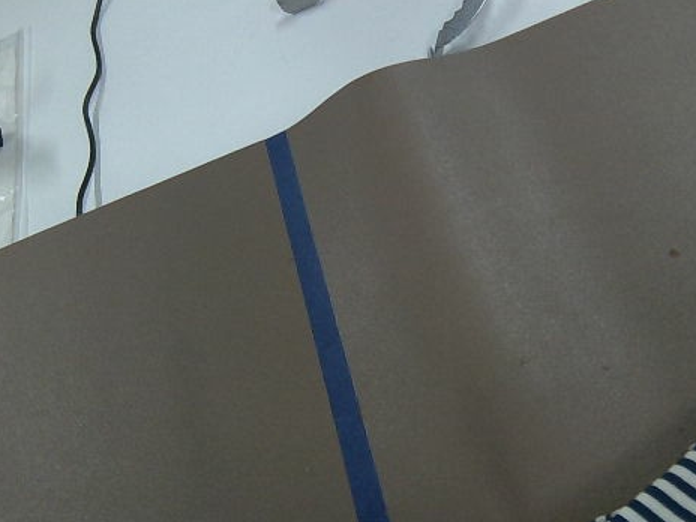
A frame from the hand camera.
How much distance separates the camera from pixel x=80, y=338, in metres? Roughly 0.291 metres.
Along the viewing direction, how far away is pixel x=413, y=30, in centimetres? Roughly 45.1 centimetres.
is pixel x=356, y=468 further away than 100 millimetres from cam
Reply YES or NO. YES.
